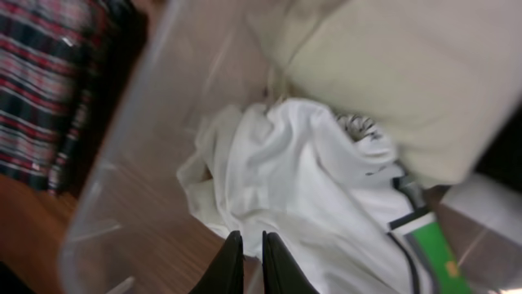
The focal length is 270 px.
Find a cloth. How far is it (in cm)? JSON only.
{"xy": [298, 184], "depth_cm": 18.2}
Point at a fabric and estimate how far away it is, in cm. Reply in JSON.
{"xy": [406, 62], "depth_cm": 15.3}
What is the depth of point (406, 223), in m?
0.158
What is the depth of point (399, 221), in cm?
16.0
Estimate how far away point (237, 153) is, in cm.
18.5
